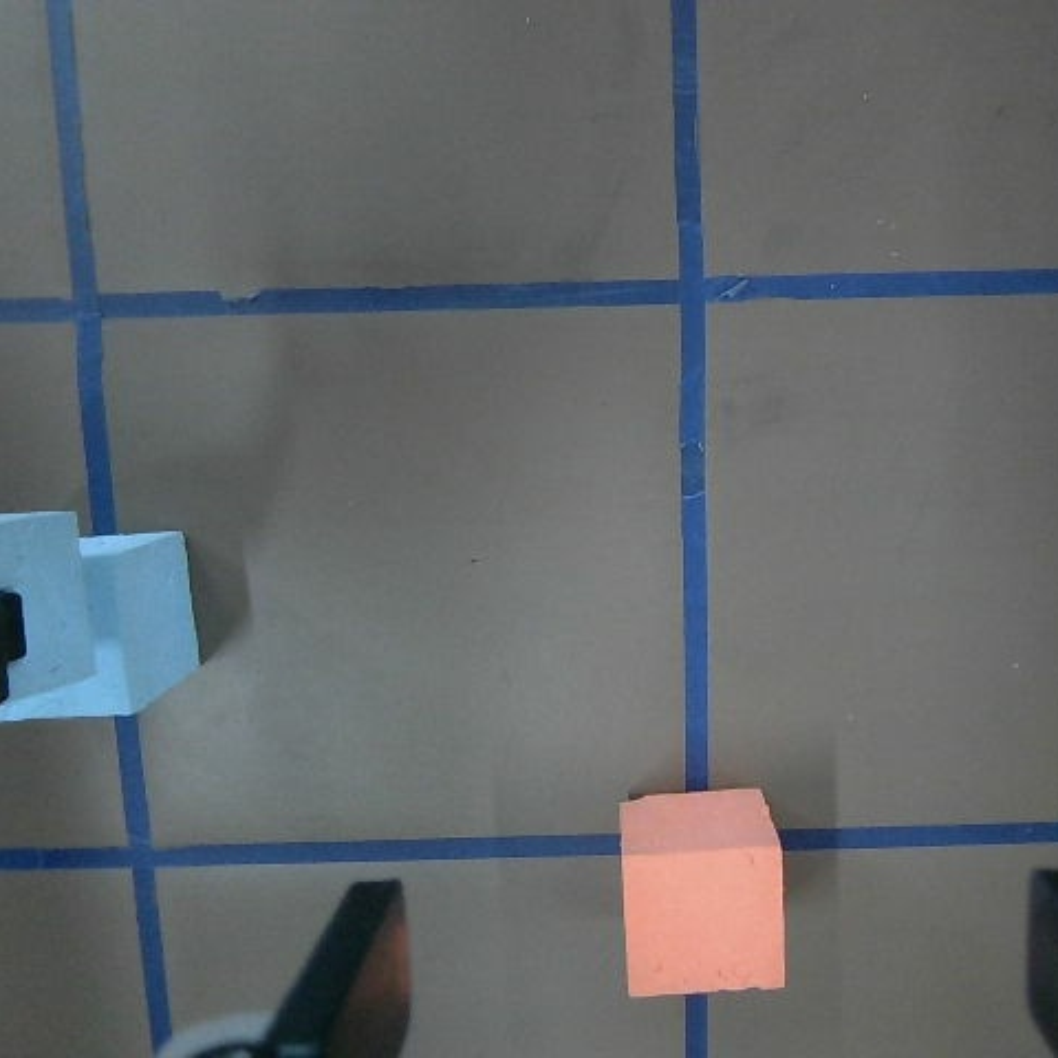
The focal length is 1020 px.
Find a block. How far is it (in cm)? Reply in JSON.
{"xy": [702, 854], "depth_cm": 38.5}
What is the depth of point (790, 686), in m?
0.439
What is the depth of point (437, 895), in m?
0.452
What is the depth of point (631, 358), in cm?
41.6
